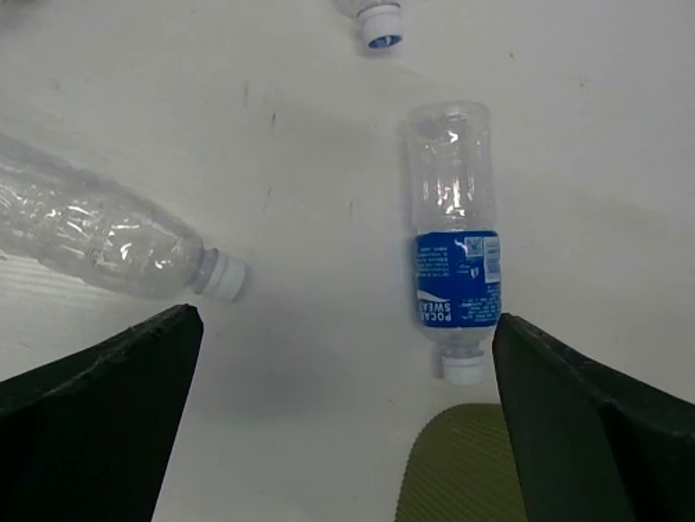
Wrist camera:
The camera depth at pixel (535,114) is 19in.
Pixel (123,435) has a depth from the camera of 4in.
Pixel (331,327) is at a depth of 16in.
Pixel (679,177) appears at a camera distance of 21in.
Along the camera's viewing axis, pixel (350,487) is 16in out.
In the depth comparison of pixel (608,319) and pixel (688,430), the closer one is pixel (688,430).
Pixel (679,177) and pixel (535,114) sit about 7in from each other.
